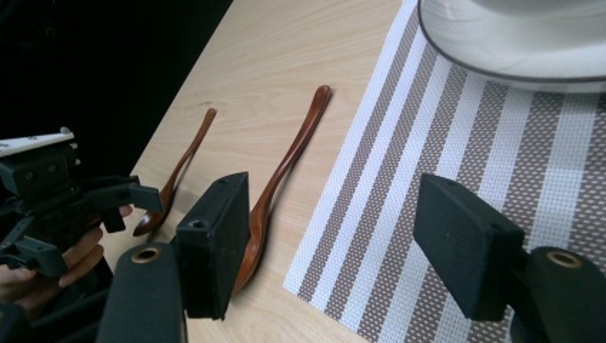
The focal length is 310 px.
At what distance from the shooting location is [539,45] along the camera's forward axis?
0.474 feet

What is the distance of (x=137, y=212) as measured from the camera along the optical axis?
44.4cm

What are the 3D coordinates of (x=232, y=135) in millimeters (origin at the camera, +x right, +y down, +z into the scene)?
(-78, -40, 347)

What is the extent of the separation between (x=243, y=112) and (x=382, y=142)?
0.679 feet

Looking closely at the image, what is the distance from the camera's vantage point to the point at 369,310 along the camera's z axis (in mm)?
148

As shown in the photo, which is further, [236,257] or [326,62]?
[326,62]

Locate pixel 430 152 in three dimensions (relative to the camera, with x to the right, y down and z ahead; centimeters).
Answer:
(6.8, -1.0, 16.5)

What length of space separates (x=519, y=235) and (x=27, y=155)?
14.38 inches

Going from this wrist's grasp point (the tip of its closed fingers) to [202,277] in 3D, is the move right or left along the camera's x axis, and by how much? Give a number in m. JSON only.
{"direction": "left", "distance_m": 0.032}

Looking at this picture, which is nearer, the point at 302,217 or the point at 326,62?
the point at 302,217

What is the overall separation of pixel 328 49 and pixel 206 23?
42.82 inches

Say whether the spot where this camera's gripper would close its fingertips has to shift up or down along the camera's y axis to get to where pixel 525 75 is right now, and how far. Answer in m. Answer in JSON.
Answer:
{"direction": "up", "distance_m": 0.048}

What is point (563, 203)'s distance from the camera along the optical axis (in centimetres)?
11.6

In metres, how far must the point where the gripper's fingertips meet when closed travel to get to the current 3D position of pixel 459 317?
0.074

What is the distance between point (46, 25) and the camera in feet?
2.988

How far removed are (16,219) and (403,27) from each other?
360 mm

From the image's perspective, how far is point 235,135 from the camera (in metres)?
0.341

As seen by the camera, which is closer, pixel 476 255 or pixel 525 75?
pixel 476 255

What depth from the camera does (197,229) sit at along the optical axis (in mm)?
69

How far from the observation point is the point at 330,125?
0.769 ft

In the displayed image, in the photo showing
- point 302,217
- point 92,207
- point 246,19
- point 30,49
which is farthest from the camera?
point 30,49

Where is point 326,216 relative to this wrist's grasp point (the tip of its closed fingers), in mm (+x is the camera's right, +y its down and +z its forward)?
(6, 22, 82)

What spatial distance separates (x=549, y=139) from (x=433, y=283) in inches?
3.06

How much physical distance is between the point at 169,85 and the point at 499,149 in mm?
1219

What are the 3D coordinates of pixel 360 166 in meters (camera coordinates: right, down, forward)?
(0.036, -0.003, 0.195)

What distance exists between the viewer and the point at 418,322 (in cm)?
13.1

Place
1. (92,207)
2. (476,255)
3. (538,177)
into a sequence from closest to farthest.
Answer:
(476,255) → (538,177) → (92,207)
